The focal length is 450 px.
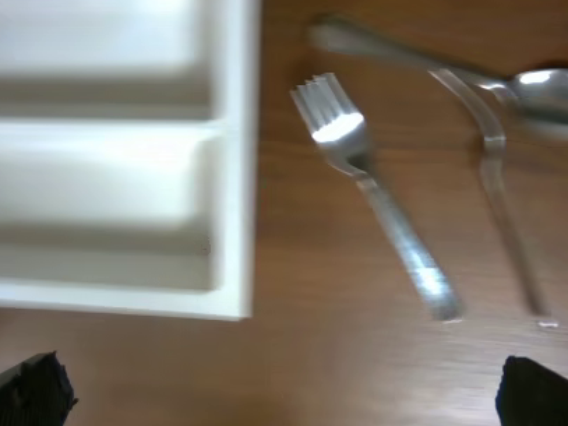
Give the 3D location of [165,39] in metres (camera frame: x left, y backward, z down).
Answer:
(0.079, -0.299, -0.115)

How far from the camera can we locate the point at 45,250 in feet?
1.064

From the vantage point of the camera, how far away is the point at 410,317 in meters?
0.322

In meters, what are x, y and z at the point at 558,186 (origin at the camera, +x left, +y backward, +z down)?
(-0.181, -0.298, -0.017)

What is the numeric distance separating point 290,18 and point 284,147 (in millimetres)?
83

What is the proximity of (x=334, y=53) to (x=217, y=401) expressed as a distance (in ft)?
0.874

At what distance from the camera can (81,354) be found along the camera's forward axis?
347mm

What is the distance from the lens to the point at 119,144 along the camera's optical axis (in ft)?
1.026

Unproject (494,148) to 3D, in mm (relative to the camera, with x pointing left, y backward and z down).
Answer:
(-138, -296, -42)

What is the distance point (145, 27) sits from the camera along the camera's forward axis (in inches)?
11.79

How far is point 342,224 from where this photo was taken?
1.028 feet

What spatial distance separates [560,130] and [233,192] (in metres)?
0.213

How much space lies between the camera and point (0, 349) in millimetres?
353

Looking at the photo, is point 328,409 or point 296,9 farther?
point 328,409

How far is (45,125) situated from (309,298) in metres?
0.212

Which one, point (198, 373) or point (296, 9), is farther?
point (198, 373)

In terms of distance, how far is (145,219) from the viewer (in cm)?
32.2

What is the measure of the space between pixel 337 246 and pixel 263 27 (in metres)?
0.154

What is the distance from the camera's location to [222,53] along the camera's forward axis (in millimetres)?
297

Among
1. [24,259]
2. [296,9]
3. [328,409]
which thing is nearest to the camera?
[296,9]

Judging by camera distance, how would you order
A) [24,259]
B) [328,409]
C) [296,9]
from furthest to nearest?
1. [328,409]
2. [24,259]
3. [296,9]

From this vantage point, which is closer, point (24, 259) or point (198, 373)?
point (24, 259)

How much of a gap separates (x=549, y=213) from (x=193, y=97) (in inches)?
9.82
